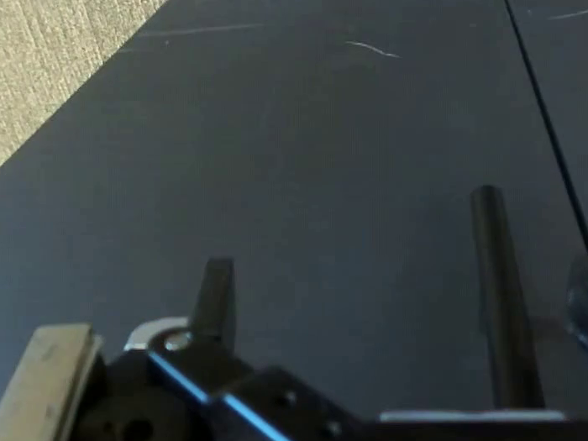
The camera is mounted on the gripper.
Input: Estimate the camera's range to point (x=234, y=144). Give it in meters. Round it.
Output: 0.38 m
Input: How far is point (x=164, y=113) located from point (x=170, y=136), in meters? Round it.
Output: 0.04 m
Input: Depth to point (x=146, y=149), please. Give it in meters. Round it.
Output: 0.39 m
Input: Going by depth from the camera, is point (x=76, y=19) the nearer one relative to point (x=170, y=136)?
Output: no
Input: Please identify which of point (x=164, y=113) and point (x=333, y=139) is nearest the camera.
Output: point (x=333, y=139)
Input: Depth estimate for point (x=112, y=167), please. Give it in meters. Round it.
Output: 0.38 m
